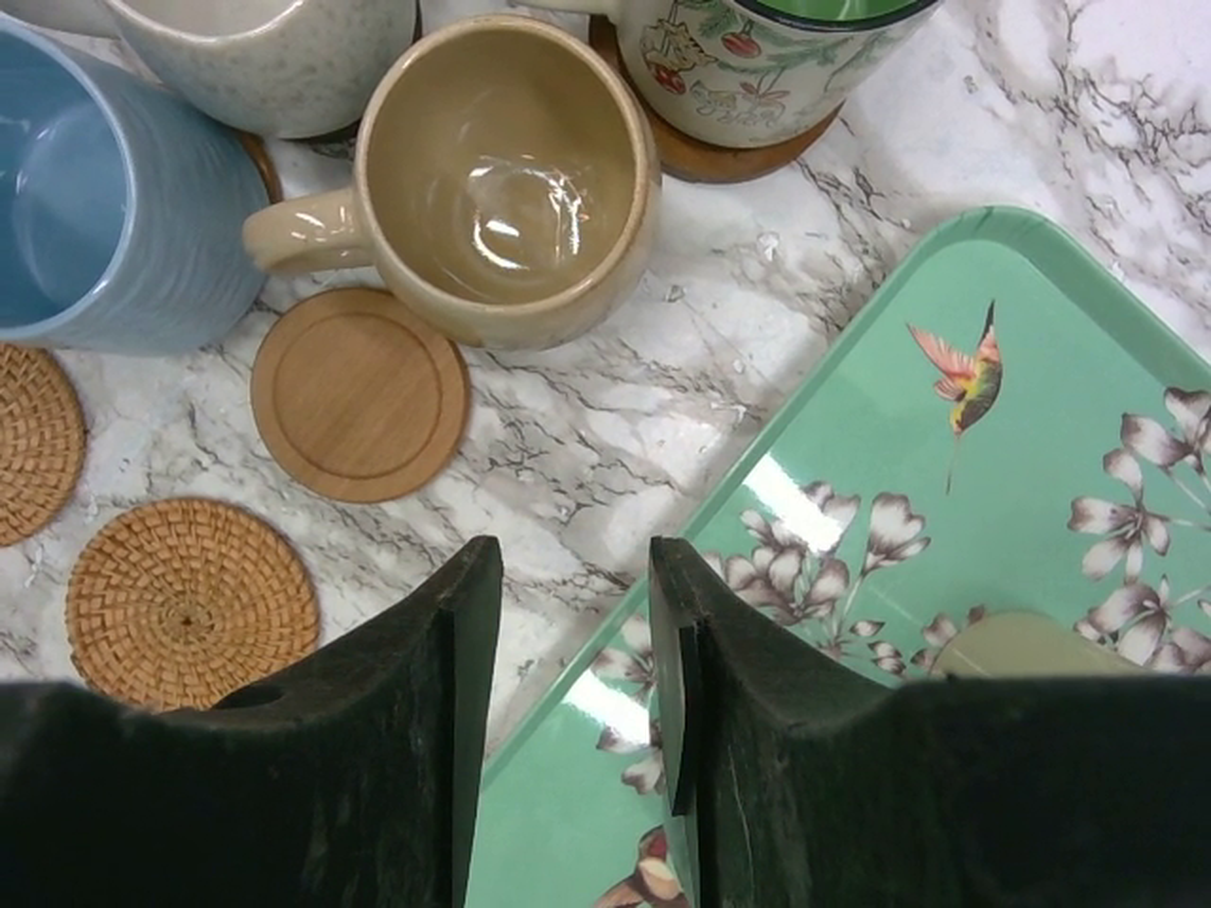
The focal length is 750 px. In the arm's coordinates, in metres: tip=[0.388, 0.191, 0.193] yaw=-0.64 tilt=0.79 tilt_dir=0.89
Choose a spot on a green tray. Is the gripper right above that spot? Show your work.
Green tray: at (1073, 515)
Spot straight below the gripper: (569, 463)
Offset right in the image ≈ 0.226 m
Offset up in the image ≈ -0.026 m
Image right, in the arm's axes = (cos(yaw), sin(yaw)) = (cos(-0.64), sin(-0.64)) = (0.802, -0.597)
Image up, in the arm's axes = (-sin(yaw), cos(yaw)) = (0.597, 0.802)
Move = offset right × image right + offset up × image up = 0.226 × (0.802, -0.597) + (-0.026) × (0.597, 0.802) = (0.166, -0.156) m
Target = tip + move = (0.388, 0.191) + (0.166, -0.156) = (0.554, 0.035) m
Distance to move = √(0.166² + (-0.156)²) = 0.228 m
Lined up (within 0.02 m)? 0.228 ≥ 0.02, so no
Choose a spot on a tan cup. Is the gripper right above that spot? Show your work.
Tan cup: at (502, 199)
Spot straight below the gripper: (569, 463)
Offset right in the image ≈ -0.027 m
Offset up in the image ≈ 0.108 m
Image right, in the arm's axes = (cos(yaw), sin(yaw)) = (cos(-0.64), sin(-0.64)) = (0.802, -0.597)
Image up, in the arm's axes = (-sin(yaw), cos(yaw)) = (0.597, 0.802)
Move = offset right × image right + offset up × image up = -0.027 × (0.802, -0.597) + 0.108 × (0.597, 0.802) = (0.043, 0.103) m
Target = tip + move = (0.388, 0.191) + (0.043, 0.103) = (0.431, 0.294) m
Distance to move = √(0.043² + 0.103²) = 0.112 m
Lined up (within 0.02 m)? 0.112 ≥ 0.02, so no
